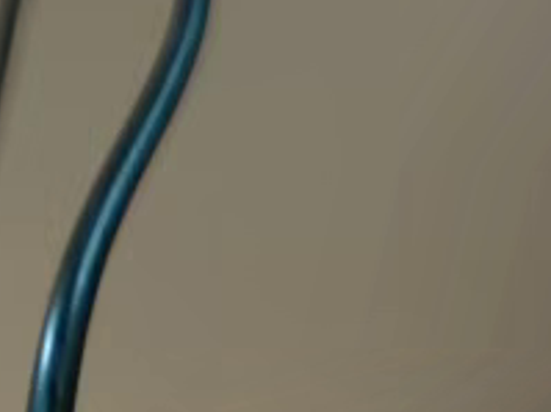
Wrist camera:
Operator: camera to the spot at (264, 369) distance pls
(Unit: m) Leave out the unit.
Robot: 0.66
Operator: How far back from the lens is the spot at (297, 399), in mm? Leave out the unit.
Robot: 676
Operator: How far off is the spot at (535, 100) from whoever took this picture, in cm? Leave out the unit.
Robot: 58
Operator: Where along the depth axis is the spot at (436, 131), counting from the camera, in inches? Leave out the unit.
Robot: 23
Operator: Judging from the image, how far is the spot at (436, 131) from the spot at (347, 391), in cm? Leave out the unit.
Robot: 21
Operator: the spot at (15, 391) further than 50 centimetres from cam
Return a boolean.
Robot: True
